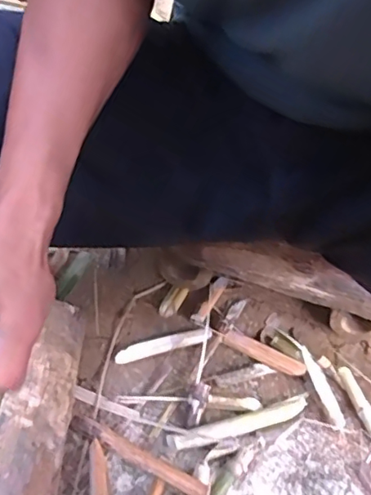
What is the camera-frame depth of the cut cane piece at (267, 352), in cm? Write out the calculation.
Edges: (220, 333), (304, 374)
Physical span parallel to the image plane ≈ 9.7 cm
Apparent span = √((304 − 220)² + (374 − 333)²) = 93 px
Focal length ≈ 540 px
Distance from the camera = focal length × physical span / apparent span = 540 × 9.7 / 93 = 56.3 cm
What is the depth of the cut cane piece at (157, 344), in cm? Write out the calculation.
Edges: (114, 358), (211, 331)
Physical span parallel to the image plane ≈ 10.3 cm
Apparent span = √((211 − 114)² + (358 − 331)²) = 101 px
Distance from the camera = focal length × physical span / apparent span = 540 × 10.3 / 101 = 55.1 cm
